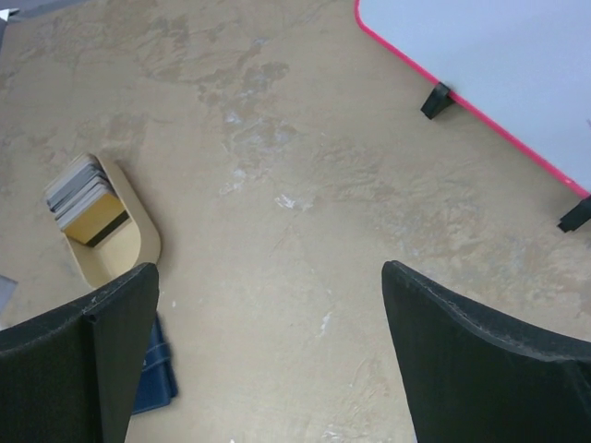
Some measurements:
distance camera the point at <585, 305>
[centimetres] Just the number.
32.7
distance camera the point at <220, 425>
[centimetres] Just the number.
42.0
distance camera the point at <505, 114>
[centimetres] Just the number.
34.2
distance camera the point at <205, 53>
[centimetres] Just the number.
52.6
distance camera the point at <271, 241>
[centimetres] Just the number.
43.9
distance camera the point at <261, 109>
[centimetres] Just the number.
47.6
